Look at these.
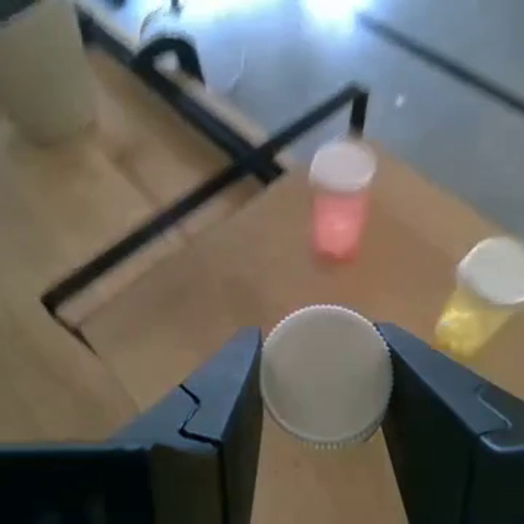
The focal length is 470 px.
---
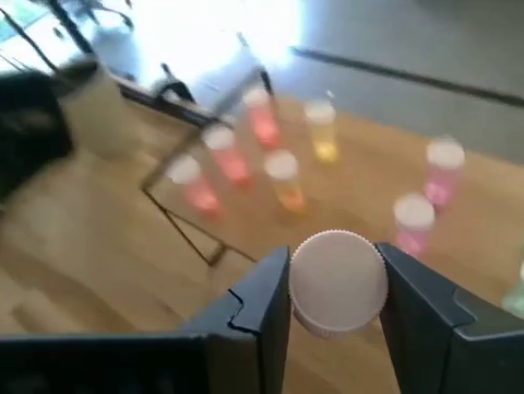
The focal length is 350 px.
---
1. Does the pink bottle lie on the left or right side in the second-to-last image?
right
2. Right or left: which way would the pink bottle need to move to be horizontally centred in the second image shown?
left
